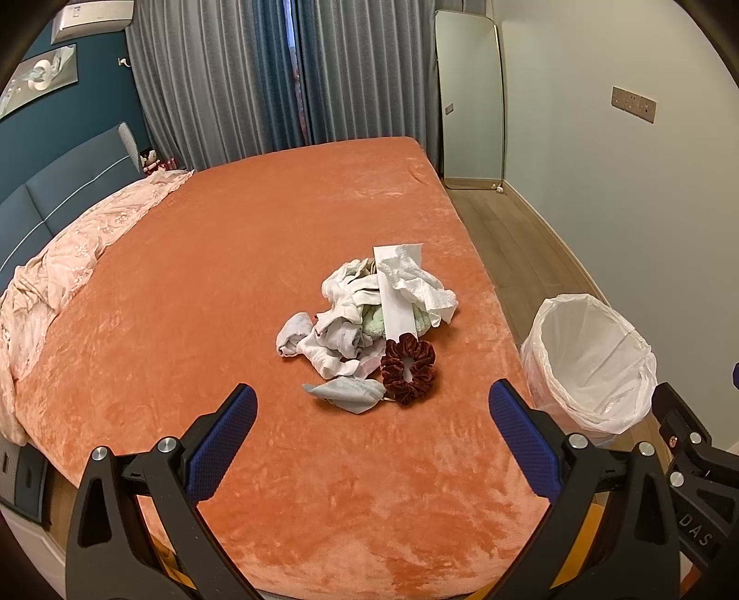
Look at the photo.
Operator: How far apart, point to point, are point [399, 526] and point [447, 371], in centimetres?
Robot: Close to 21.4 centimetres.
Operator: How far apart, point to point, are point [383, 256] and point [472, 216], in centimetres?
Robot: Close to 142.9 centimetres.
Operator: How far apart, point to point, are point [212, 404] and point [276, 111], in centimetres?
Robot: Close to 195.8 centimetres.
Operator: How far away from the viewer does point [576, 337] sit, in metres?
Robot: Maybe 0.441 metres.
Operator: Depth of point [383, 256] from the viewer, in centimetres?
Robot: Its depth is about 40.7 centimetres.
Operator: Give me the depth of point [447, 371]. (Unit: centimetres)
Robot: Depth: 37.0 centimetres.
